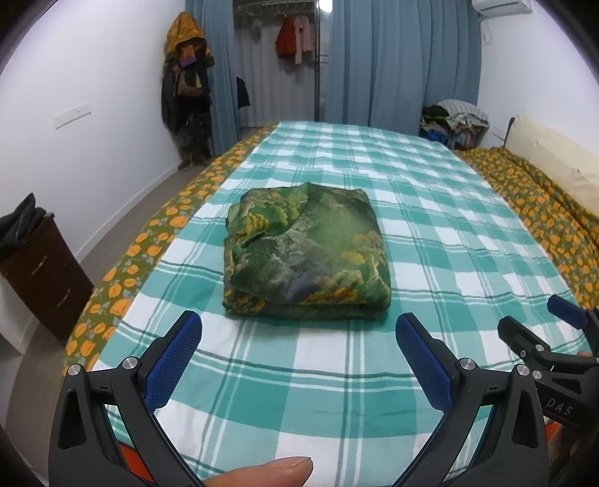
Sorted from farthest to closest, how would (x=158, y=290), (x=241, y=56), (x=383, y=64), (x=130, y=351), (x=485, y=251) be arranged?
(x=241, y=56), (x=383, y=64), (x=485, y=251), (x=158, y=290), (x=130, y=351)

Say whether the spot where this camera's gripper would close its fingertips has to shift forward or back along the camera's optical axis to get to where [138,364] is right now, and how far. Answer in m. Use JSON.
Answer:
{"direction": "back", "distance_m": 0.068}

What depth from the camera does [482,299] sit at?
13.61 inches

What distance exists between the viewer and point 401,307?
34.3 cm

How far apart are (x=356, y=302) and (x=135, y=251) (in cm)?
47.5

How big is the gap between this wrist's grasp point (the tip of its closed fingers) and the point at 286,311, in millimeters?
199

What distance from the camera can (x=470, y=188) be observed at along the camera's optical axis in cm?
78.1

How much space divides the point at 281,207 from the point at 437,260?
1.138 feet

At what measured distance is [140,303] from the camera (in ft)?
1.081

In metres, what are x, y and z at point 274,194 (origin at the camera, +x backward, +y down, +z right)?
(-0.434, -0.101, -0.045)

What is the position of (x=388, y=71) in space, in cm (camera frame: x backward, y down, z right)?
(-156.7, -163.8, 84.6)

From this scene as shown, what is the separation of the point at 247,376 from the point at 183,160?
249.1 centimetres

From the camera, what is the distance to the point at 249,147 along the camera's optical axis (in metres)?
0.979

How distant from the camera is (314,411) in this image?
22.4 centimetres

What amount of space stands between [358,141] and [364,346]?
1.124 metres

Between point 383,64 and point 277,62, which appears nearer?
point 383,64

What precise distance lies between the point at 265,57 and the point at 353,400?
12.568ft

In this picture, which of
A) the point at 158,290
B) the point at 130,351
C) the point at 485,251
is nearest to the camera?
the point at 130,351

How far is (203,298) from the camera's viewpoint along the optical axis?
1.150ft

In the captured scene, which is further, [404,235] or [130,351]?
[404,235]

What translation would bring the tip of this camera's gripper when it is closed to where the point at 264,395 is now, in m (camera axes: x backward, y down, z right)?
(-0.108, 0.148, -0.041)

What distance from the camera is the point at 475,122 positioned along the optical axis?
1532mm

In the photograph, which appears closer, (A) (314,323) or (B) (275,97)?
(A) (314,323)

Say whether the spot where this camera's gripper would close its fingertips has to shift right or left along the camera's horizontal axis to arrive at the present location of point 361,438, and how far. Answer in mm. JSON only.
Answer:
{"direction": "right", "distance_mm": 75}

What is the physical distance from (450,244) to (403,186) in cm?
30.6

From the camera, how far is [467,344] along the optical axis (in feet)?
0.906

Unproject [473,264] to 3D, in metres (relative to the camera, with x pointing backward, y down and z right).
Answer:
(-0.426, 0.041, 0.414)
